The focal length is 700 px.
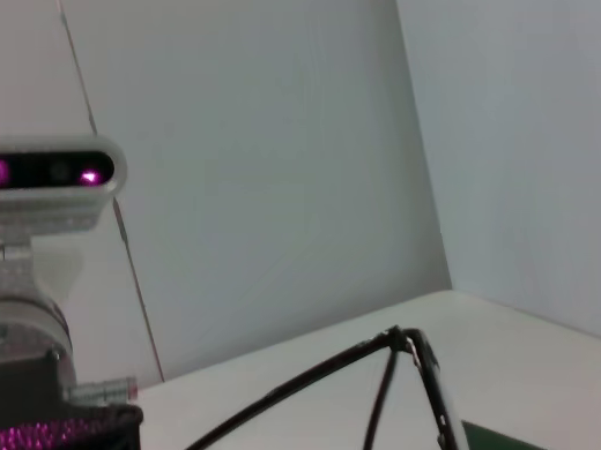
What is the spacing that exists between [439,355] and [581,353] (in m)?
0.132

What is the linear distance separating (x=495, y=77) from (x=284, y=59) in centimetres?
23.4

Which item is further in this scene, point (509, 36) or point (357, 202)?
point (357, 202)

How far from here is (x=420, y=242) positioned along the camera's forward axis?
87.7 cm

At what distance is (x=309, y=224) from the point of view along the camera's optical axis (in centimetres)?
81.6

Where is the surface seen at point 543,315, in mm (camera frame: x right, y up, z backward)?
(249, -93, -723)

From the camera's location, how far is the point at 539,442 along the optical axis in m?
0.517

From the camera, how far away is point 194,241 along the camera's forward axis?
0.767 m

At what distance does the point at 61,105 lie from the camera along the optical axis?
70.5 cm

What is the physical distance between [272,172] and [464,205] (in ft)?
0.738

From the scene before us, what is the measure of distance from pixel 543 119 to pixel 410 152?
23.9 cm

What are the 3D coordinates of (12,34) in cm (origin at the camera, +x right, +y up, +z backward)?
(-27.9, 18.5, -68.1)

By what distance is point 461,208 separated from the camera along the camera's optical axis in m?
0.813

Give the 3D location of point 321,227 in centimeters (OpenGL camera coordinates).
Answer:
(2.5, -0.3, -82.3)

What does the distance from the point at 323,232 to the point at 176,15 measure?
29.2 centimetres

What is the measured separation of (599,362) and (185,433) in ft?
1.229

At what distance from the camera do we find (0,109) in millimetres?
685

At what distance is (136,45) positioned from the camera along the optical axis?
0.725m

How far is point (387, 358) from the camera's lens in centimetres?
72.2

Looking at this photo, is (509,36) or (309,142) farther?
(309,142)
